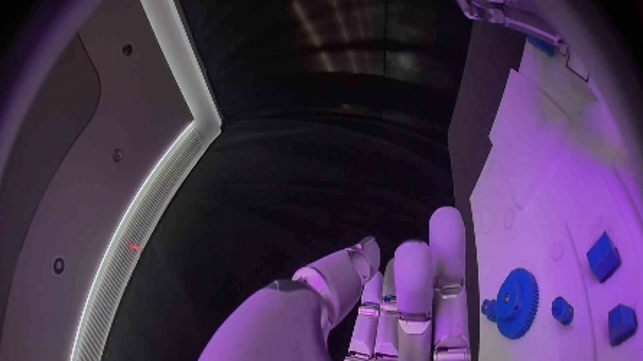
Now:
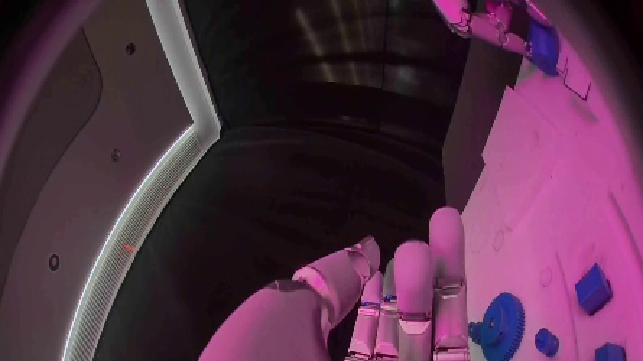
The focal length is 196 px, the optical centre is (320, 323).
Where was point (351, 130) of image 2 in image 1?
[353, 118]
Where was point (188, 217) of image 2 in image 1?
[192, 212]
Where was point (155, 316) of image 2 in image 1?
[161, 313]
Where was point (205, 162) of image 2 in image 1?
[207, 157]
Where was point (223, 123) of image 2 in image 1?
[223, 118]
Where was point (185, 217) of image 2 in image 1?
[189, 213]
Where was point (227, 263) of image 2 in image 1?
[233, 256]
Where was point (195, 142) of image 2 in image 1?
[196, 138]
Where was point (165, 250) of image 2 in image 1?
[169, 247]
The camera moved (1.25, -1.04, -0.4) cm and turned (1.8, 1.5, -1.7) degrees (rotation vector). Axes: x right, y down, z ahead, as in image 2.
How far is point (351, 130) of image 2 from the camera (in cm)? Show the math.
Match in image 1: (353, 118)
Lens distortion: too large to triangulate
Depth ≈ 86.2 cm
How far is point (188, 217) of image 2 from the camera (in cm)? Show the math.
Match in image 1: (192, 212)
Lens distortion: too large to triangulate
Depth ≈ 83.3 cm
